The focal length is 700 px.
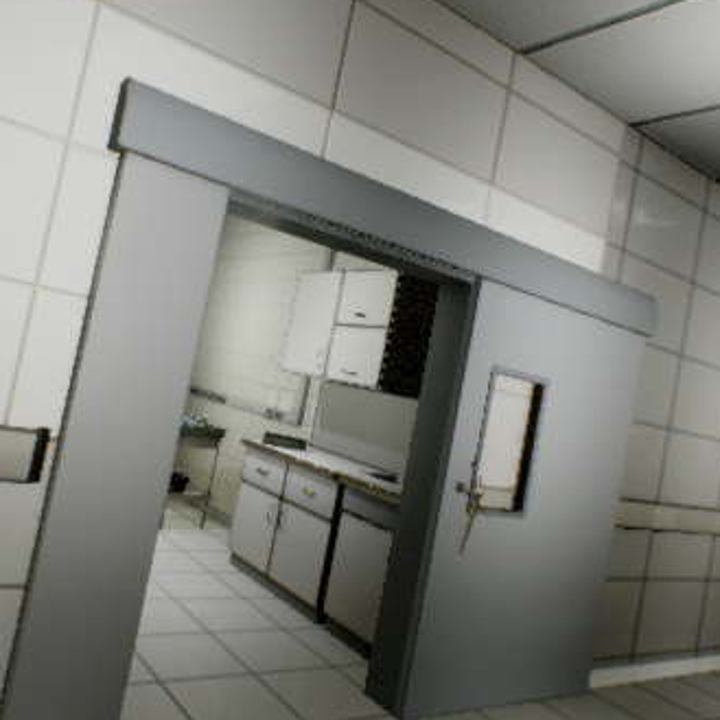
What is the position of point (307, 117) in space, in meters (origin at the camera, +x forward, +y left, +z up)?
(2.84, 0.23, 1.00)

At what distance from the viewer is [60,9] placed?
87.3 inches

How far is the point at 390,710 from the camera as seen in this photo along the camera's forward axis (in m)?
3.41

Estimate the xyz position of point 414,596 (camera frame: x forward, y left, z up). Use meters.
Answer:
(3.41, -0.25, -1.12)

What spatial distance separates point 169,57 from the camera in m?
2.46

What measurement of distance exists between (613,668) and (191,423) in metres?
3.81

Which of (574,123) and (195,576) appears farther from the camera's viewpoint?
(195,576)

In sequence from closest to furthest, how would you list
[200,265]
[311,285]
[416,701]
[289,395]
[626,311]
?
[200,265], [416,701], [626,311], [311,285], [289,395]

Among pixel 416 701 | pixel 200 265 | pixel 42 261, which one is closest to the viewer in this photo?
pixel 42 261

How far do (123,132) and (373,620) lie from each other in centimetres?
292

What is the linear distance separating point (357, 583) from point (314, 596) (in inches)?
16.8

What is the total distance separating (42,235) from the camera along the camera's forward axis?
2.25 meters

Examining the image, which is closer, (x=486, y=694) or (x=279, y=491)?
(x=486, y=694)

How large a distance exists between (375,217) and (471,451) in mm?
1271

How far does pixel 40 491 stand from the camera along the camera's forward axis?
2324 millimetres

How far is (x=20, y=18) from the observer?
2149mm

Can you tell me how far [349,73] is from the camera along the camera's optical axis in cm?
295

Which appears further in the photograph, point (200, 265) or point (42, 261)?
point (200, 265)

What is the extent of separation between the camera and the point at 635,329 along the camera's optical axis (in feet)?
13.7

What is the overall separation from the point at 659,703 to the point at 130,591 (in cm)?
343

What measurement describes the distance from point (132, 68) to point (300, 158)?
697mm

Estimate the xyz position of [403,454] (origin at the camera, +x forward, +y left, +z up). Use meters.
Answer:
(4.83, -0.28, -0.63)

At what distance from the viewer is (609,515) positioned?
4240mm
